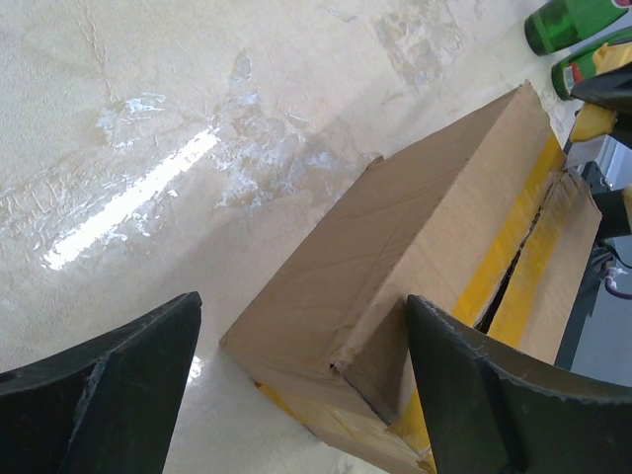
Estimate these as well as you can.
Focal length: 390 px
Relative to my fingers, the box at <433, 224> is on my right.
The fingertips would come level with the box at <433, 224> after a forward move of 34mm.
